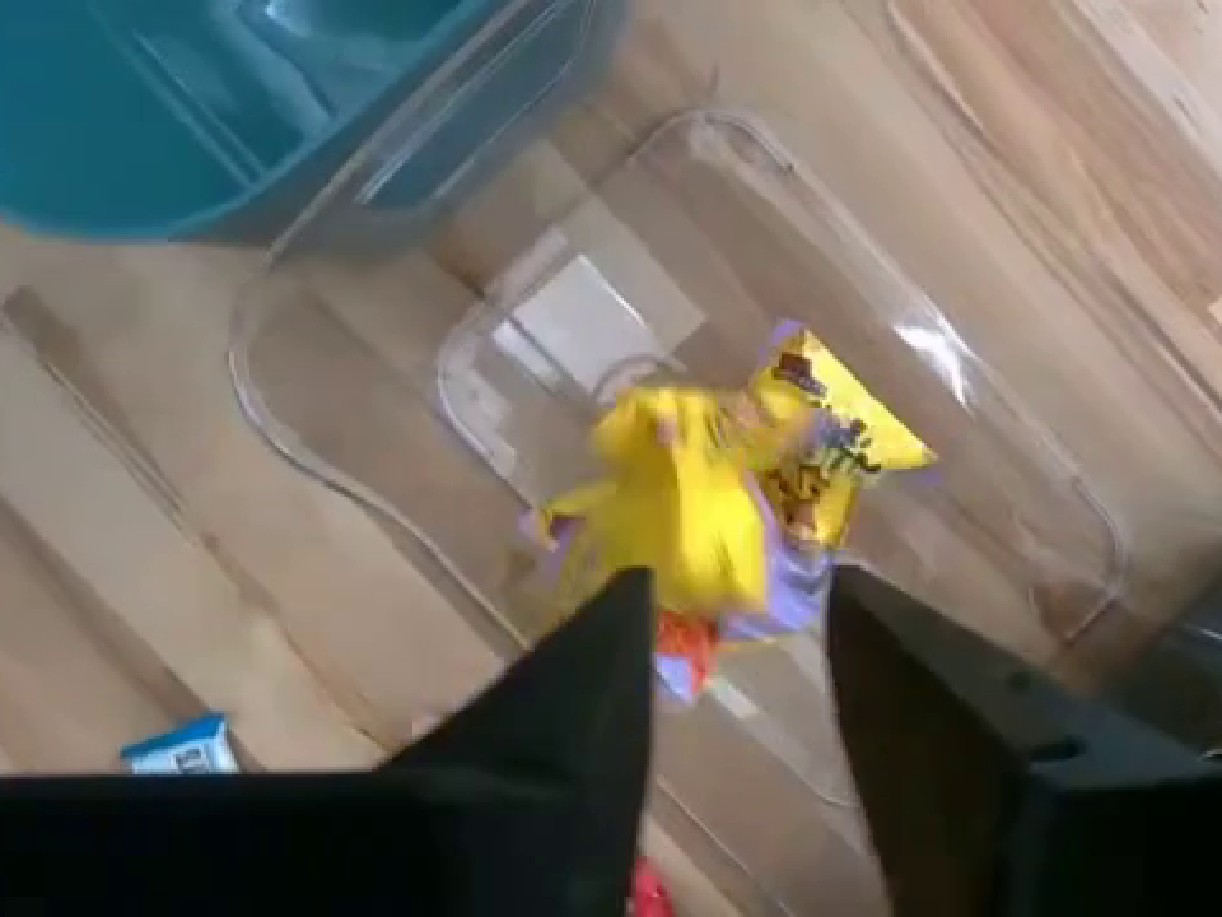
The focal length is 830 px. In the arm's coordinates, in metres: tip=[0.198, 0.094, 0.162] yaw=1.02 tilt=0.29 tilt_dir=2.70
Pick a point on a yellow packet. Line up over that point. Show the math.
Yellow packet: at (683, 510)
Where the gripper would land: (725, 490)
Gap right in the picture ≈ -0.012 m
Gap up in the picture ≈ -0.005 m
Picture right, in the arm's axes = (cos(yaw), sin(yaw)) = (cos(1.02), sin(1.02)) = (0.523, 0.852)
Picture up, in the arm's axes = (-sin(yaw), cos(yaw)) = (-0.852, 0.523)
Move = gap right × picture right + gap up × picture up = -0.012 × (0.523, 0.852) + (-0.005) × (-0.852, 0.523) = (-0.002, -0.013) m
Goal = tip + move = (0.198, 0.094) + (-0.002, -0.013) = (0.196, 0.081) m
Length of the move = √((-0.002)² + (-0.013)²) = 0.013 m
Already lined up (within 0.02 m)? 0.013 < 0.02, so yes
